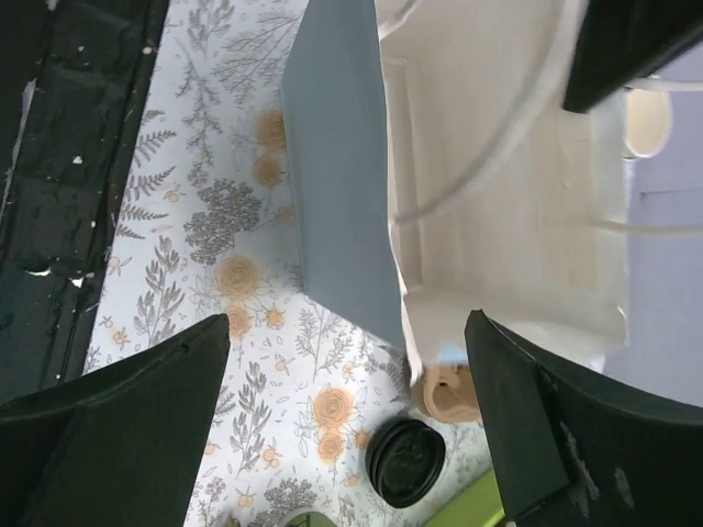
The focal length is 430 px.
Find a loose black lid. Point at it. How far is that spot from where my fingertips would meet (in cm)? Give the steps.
Where the fingertips would meet: at (347, 323), depth ≈ 14.9 cm
Loose black lid: at (404, 461), depth ≈ 47.5 cm
Forward = object depth − fingertip depth = 47.5 − 14.9 = 32.6 cm
Right of the fingertips ≈ 6.0 cm
Down from the fingertips ≈ 19.5 cm
Total distance = √(forward² + right² + down²) = √(32.6² + 6.0² + 19.5²) = 38.5 cm
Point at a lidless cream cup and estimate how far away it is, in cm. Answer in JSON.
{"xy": [648, 121], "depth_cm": 44.5}
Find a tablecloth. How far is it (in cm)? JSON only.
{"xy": [346, 406], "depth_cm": 46.6}
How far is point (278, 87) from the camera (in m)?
0.42
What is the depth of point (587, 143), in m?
0.23
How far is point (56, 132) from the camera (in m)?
0.34
